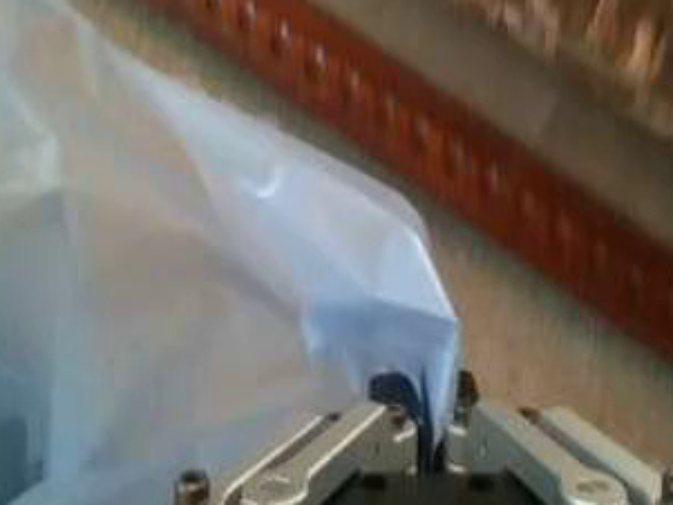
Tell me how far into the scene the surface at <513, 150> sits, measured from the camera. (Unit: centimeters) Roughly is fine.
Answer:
approximately 71 centimeters
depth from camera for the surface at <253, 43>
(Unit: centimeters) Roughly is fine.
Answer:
approximately 74 centimeters
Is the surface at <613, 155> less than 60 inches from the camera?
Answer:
yes
